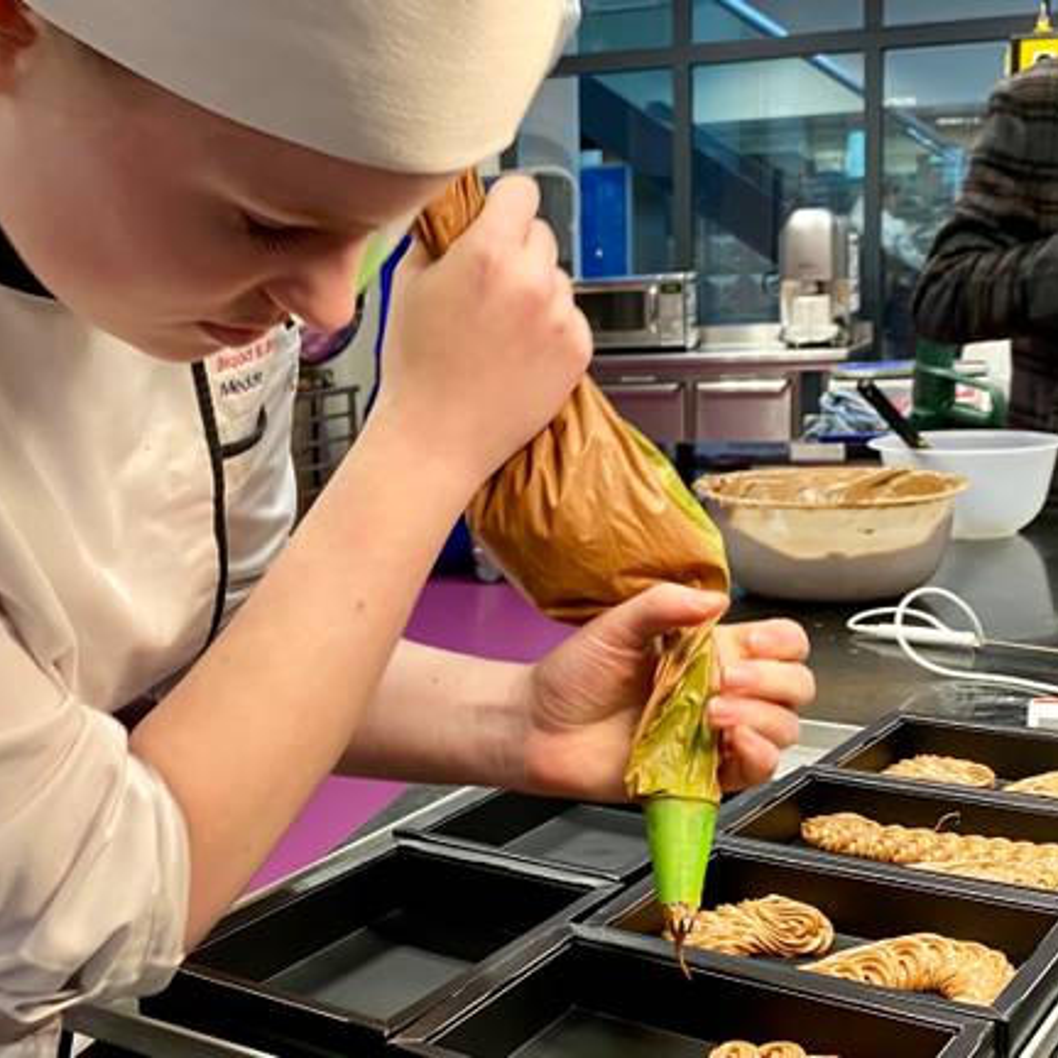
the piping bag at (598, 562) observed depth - 1.101 meters
